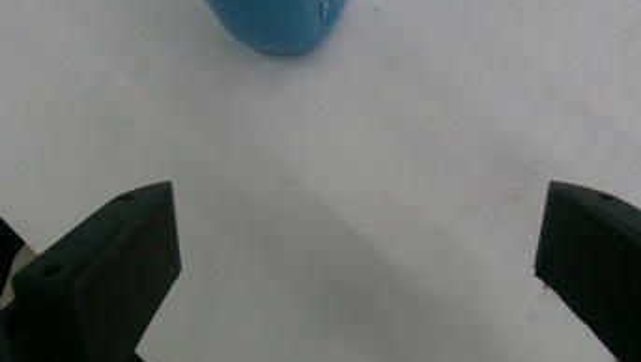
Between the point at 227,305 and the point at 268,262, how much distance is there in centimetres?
2.3

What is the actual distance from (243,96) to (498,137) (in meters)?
0.103

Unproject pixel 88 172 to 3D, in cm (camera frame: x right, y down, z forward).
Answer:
(-9.6, -0.4, 16.7)

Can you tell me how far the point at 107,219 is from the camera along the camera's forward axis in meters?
0.076

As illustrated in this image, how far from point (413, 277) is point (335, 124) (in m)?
0.067

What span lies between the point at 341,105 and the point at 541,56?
8.1 cm

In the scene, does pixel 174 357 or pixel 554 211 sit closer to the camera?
pixel 554 211

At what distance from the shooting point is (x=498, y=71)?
0.160 meters

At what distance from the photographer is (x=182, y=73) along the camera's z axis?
0.169 meters

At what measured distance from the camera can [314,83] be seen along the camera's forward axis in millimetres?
165

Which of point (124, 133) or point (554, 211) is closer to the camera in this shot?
point (554, 211)

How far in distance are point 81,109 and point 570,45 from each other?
7.95 inches

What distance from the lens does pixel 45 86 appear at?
0.565ft

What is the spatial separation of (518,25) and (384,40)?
54 millimetres

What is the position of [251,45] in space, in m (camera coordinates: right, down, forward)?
(-0.027, -0.052, 0.156)

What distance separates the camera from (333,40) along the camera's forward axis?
16.6 centimetres

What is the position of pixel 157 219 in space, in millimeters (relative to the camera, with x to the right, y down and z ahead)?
(-34, 8, 85)

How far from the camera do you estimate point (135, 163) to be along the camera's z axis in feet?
0.547

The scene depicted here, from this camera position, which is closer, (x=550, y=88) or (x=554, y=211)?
(x=554, y=211)

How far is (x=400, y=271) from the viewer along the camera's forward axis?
0.510 ft

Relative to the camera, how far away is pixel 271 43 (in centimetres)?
15.1
